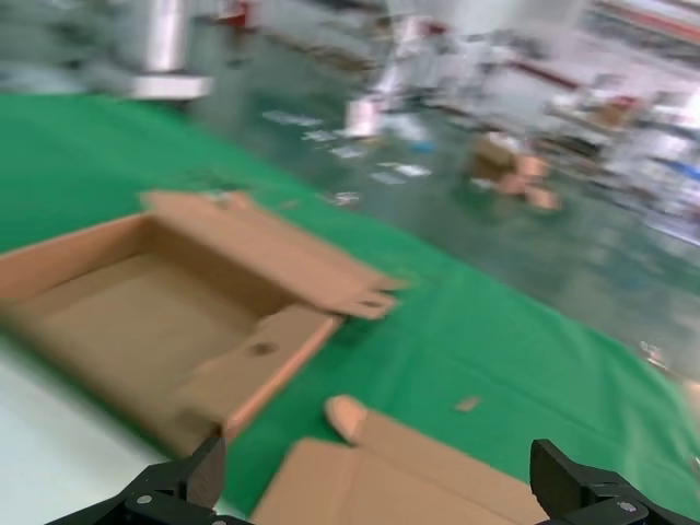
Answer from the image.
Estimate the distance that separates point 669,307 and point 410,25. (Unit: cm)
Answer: 389.3
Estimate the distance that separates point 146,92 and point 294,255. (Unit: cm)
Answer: 281.5
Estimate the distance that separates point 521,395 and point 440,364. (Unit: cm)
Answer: 10.7
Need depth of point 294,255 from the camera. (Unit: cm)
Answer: 58.7
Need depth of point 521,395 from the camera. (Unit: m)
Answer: 0.520
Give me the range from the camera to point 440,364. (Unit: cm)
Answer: 51.8
